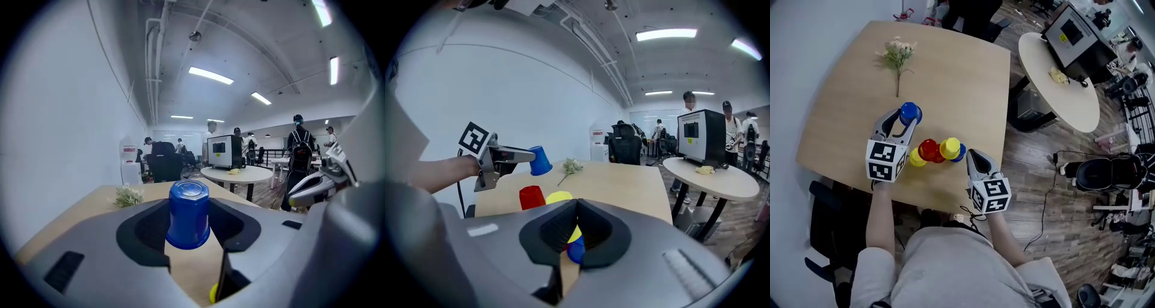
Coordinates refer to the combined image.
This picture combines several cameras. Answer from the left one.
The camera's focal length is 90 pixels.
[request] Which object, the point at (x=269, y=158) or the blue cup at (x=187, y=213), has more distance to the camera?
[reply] The farther one is the point at (x=269, y=158).
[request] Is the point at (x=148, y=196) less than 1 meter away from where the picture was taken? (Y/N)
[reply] Y
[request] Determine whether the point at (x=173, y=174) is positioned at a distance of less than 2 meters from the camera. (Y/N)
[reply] Y
